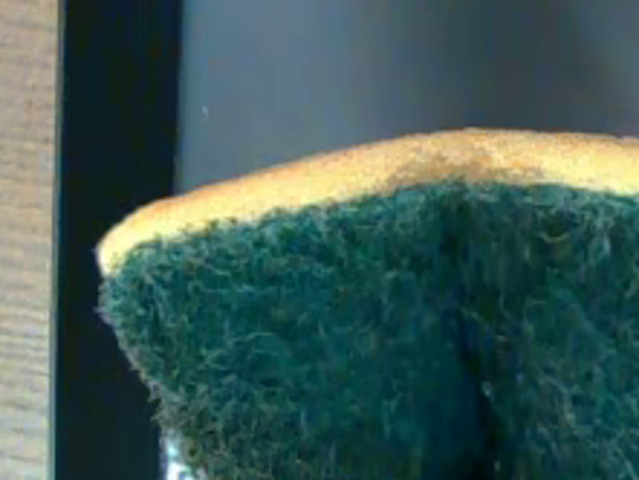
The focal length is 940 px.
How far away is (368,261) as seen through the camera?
0.076m

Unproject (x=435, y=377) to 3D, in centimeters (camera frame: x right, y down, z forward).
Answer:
(1.0, 1.2, 7.9)

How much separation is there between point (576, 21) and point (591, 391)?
0.140 metres

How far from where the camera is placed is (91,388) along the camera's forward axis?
7.59 inches

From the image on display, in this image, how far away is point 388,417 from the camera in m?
0.078

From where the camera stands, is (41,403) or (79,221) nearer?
(79,221)

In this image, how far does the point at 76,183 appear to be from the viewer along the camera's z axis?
0.602ft

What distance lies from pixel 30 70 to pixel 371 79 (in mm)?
75

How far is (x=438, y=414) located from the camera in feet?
0.261

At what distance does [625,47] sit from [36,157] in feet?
0.431

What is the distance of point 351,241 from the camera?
2.98 inches

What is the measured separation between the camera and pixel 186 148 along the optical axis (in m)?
0.215

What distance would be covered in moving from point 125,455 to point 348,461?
5.44 inches

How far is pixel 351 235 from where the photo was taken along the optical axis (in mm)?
75

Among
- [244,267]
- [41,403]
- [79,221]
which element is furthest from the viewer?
[41,403]

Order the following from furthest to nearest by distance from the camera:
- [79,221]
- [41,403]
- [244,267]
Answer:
1. [41,403]
2. [79,221]
3. [244,267]

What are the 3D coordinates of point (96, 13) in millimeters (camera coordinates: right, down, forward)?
(-39, -40, 184)

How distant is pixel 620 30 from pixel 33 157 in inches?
5.17

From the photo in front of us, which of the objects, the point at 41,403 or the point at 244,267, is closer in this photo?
the point at 244,267

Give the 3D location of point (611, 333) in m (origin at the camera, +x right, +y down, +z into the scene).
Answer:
(0.023, 0.007, 0.073)

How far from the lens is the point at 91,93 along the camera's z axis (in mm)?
185

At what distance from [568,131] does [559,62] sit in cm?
1.5
